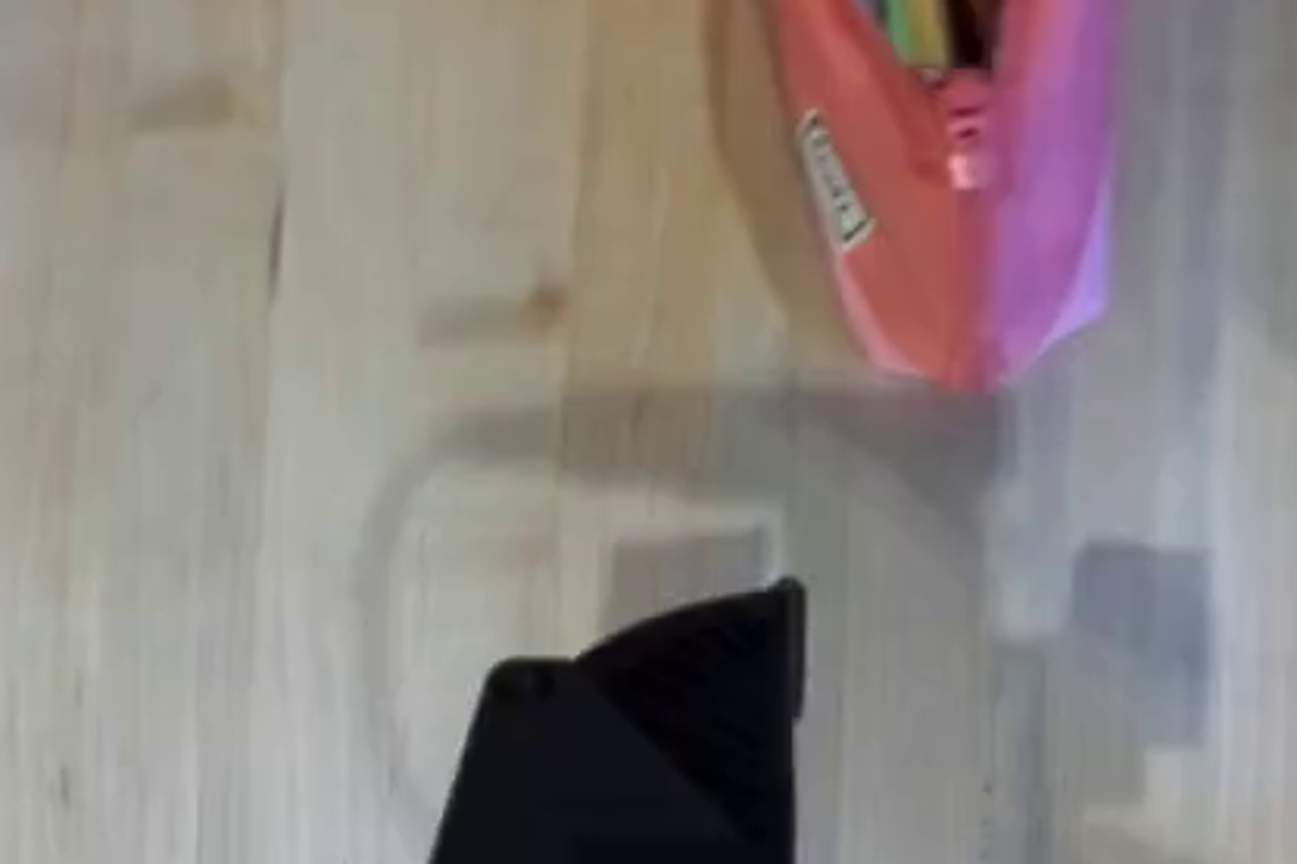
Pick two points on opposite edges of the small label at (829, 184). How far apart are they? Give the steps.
Real span ~ 3.8 cm
Edges: (800, 127), (858, 241)
Apparent span = sqrt((858 - 800)**2 + (241 - 127)**2) = 128 px
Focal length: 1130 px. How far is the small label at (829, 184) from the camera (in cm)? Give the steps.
Distance = focal length * real span / apparent span = 1130 * 3.8 / 128 = 33.5 cm
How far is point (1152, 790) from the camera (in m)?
0.36
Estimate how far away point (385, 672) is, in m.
0.35
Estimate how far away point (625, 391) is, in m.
0.35
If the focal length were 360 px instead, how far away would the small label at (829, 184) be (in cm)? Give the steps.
Distance = focal length * real span / apparent span = 360 * 3.8 / 128 = 10.7 cm
